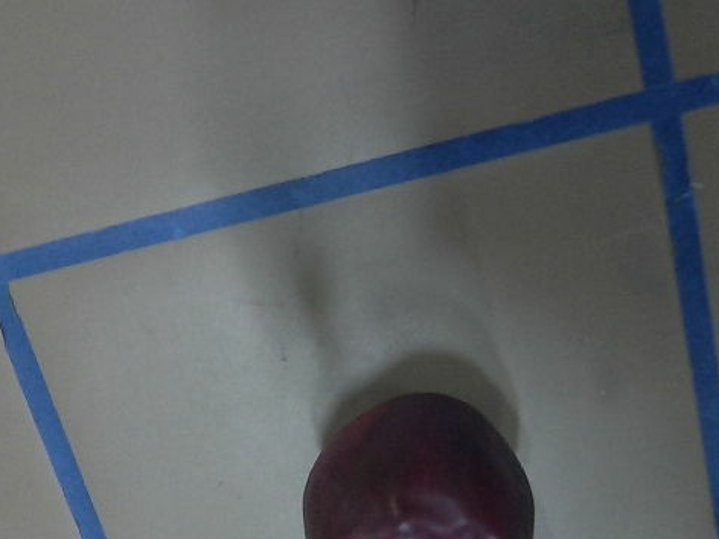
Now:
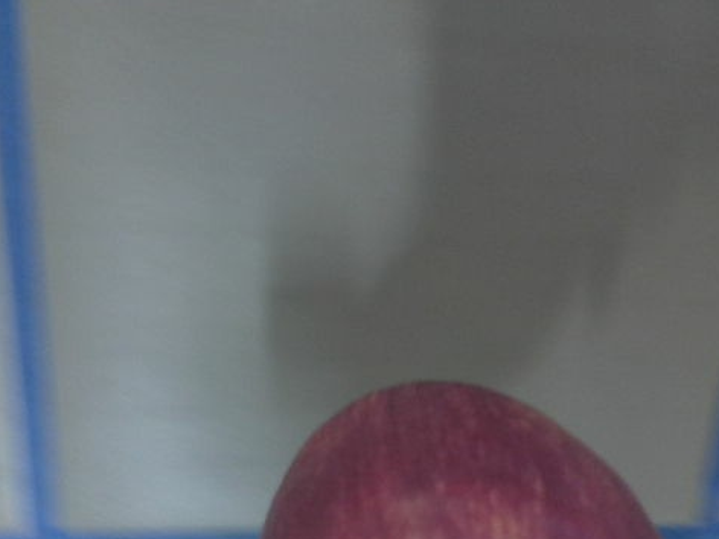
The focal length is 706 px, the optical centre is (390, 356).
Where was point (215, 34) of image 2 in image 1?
out of view
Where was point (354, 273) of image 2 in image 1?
out of view
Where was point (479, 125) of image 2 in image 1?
out of view
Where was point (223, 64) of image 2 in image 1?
out of view
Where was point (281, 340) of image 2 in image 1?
out of view
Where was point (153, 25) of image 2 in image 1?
out of view
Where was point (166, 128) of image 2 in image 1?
out of view
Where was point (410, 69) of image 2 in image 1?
out of view
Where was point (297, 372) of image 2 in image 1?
out of view
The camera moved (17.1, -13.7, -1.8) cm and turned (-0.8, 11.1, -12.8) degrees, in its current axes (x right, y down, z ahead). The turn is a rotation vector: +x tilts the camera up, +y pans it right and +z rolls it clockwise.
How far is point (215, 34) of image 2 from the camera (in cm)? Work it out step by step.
In image 1: out of view, so can't triangulate
Depth: about 20.9 cm
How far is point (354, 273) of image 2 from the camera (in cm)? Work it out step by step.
In image 1: out of view, so can't triangulate
Depth: about 23.4 cm
